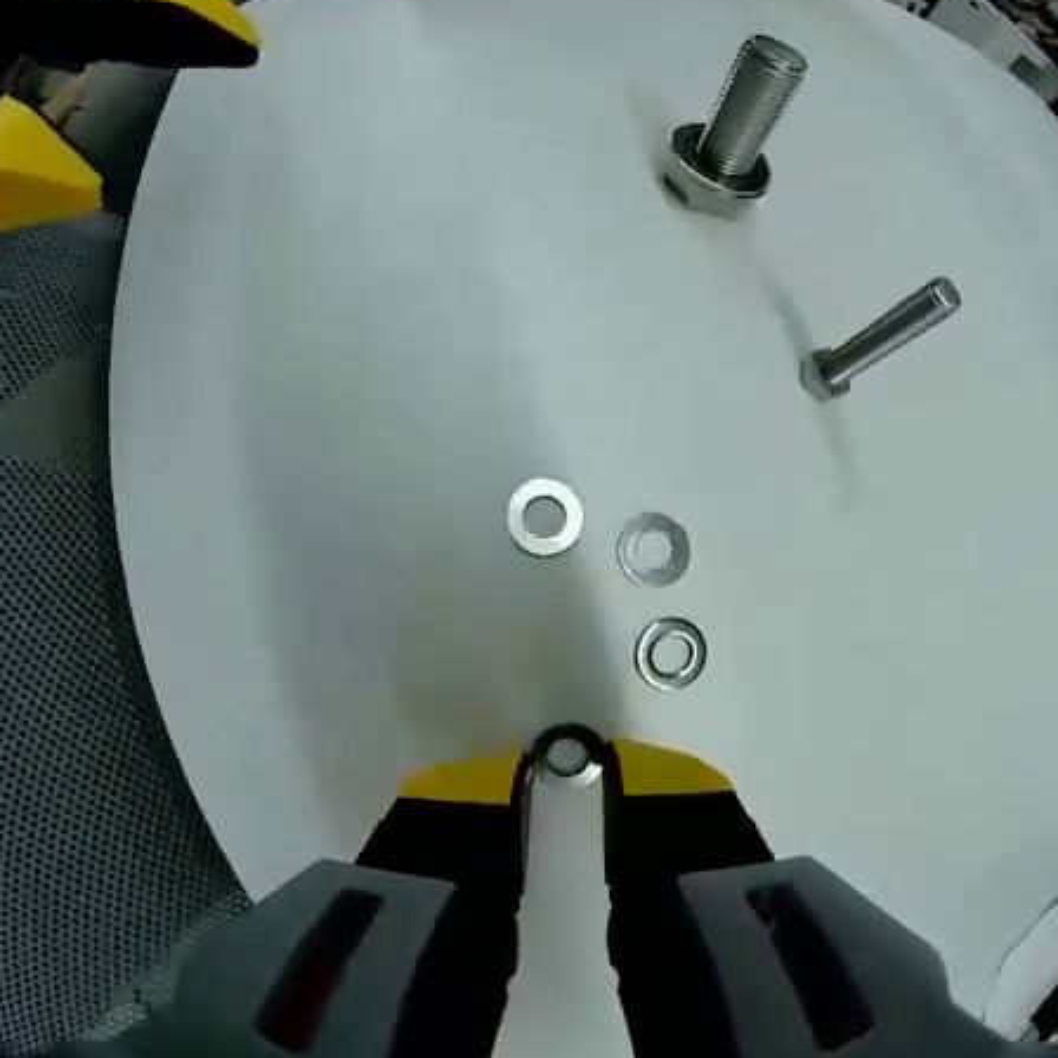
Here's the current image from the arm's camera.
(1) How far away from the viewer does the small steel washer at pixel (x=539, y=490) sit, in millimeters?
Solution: About 128 millimeters.
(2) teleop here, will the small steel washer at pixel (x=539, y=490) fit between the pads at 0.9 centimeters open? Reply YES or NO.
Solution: NO.
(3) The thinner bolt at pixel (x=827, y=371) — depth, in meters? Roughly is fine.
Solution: 0.13 meters or so.
